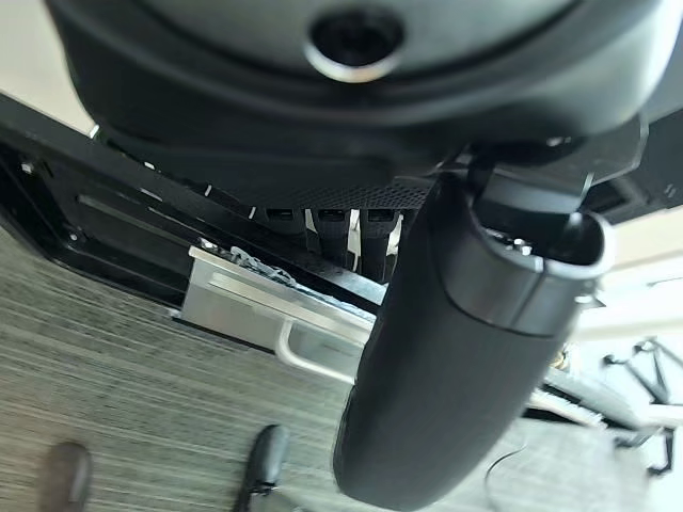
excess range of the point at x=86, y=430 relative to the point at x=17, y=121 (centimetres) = 42.9
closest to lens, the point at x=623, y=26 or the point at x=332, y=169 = point at x=623, y=26
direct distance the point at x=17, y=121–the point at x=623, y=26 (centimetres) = 18.9
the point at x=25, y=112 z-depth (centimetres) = 12.5
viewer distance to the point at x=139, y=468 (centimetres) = 58.2
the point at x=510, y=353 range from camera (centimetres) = 6.1
